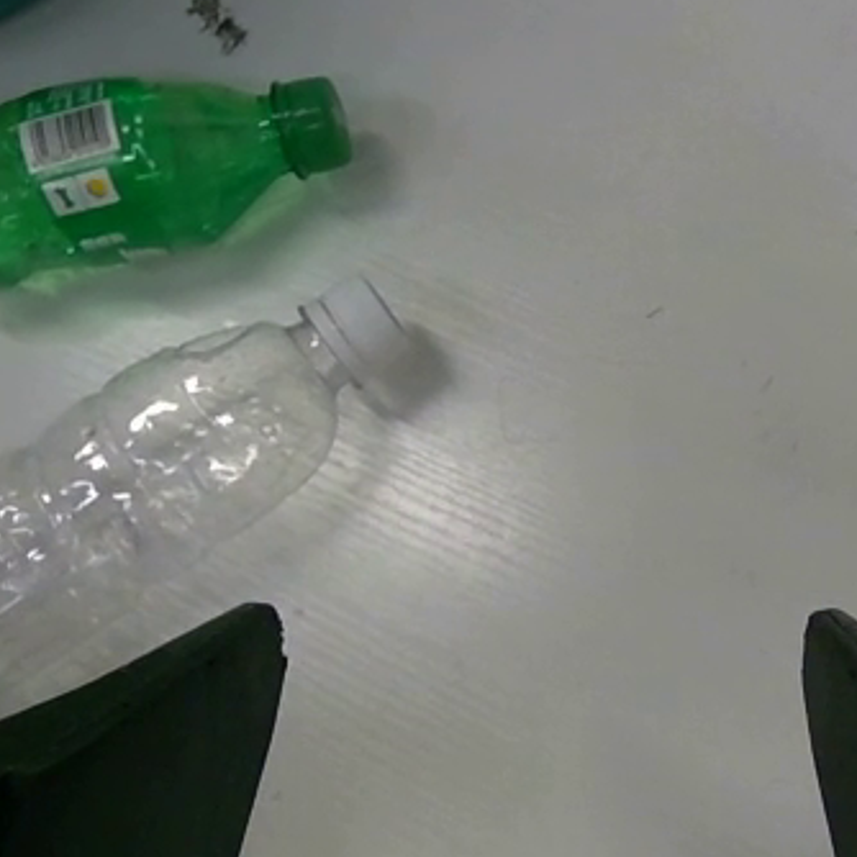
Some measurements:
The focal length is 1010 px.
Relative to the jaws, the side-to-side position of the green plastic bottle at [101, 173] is 147 mm left.
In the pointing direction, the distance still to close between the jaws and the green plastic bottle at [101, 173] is 202 mm.
